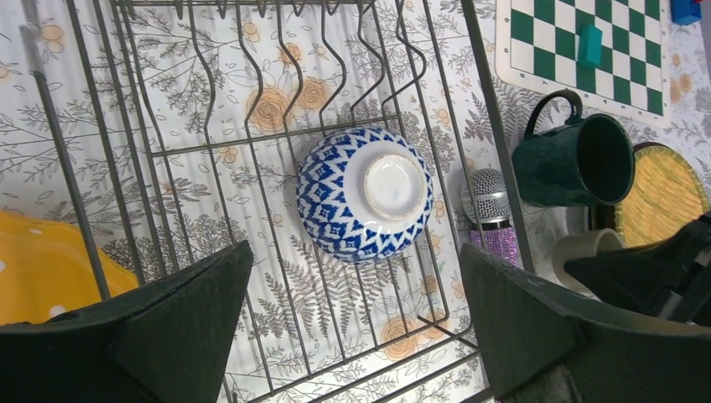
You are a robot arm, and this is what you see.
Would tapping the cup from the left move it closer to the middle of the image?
no

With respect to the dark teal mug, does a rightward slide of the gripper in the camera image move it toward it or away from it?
toward it

